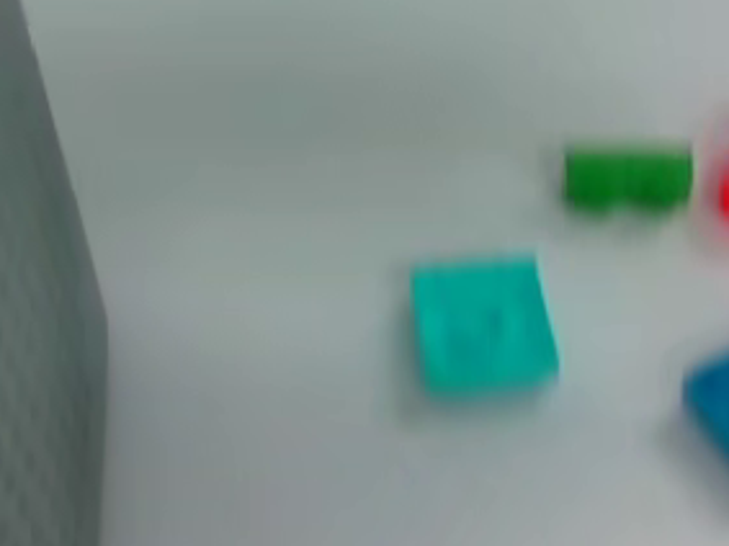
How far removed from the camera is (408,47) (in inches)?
18.13

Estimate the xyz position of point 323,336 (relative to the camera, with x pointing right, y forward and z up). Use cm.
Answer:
(-1.1, 40.4, -1.6)

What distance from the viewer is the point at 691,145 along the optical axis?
43.4 cm

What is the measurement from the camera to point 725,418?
14.78 inches

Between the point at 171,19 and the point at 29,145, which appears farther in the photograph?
the point at 171,19

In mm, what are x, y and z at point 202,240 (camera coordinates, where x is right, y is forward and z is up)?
(-44, 424, 9)

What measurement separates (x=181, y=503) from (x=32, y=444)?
0.084 m

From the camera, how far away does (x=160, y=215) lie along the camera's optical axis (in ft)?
1.408

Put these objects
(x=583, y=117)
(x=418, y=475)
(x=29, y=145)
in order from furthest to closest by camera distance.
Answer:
1. (x=583, y=117)
2. (x=418, y=475)
3. (x=29, y=145)

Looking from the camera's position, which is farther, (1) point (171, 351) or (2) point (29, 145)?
(1) point (171, 351)

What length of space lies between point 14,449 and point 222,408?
0.110 meters

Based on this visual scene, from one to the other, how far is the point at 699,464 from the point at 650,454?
0.036 feet

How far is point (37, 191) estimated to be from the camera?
317 millimetres

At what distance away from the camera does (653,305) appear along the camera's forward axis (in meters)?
0.405

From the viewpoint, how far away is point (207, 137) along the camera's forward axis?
445 mm

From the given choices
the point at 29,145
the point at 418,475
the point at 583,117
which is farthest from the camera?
the point at 583,117

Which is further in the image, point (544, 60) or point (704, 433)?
point (544, 60)

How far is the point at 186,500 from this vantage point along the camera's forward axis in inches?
14.94

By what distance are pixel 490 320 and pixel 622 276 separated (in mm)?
40

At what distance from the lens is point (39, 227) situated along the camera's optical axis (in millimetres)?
317

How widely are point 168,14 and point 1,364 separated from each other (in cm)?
21.5

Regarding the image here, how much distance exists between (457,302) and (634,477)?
5.8 cm

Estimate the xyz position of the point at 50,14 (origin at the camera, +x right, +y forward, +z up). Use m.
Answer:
(-0.097, 0.477, 0.080)
